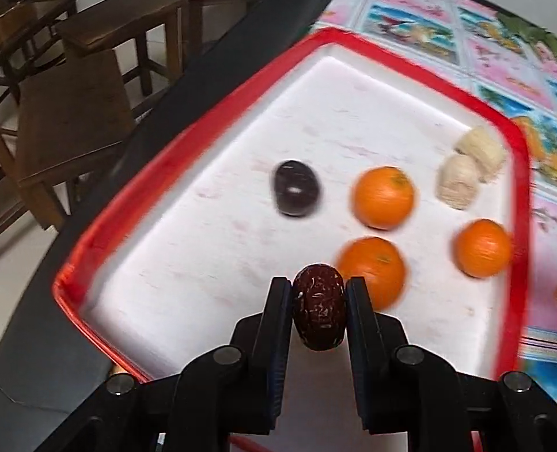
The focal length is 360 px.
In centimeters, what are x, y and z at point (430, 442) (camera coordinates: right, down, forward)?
(2.7, 4.2, 5.4)

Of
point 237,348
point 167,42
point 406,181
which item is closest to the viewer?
point 237,348

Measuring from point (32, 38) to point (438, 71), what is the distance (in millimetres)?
1325

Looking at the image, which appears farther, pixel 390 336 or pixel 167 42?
pixel 167 42

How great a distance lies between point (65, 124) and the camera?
0.60 meters

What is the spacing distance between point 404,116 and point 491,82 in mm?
182

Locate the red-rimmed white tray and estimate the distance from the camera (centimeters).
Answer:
(197,141), 19.2 centimeters

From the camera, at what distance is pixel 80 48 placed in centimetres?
79.0

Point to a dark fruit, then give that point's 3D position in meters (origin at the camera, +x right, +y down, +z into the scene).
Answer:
(295, 188), at (0.009, -0.019, 0.182)

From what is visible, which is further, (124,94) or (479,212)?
(124,94)

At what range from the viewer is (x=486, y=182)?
237mm

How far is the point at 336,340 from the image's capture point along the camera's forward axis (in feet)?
0.38

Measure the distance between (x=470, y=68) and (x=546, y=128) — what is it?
4.69 inches

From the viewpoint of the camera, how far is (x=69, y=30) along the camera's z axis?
0.81 meters

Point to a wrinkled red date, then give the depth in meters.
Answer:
(318, 308), 0.114 meters

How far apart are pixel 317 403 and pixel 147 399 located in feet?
0.31

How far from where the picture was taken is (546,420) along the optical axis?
0.05m

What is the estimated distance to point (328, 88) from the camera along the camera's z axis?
272mm

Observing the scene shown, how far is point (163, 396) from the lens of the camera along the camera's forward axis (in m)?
0.08

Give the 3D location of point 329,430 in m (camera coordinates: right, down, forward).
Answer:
(0.020, 0.094, 0.141)
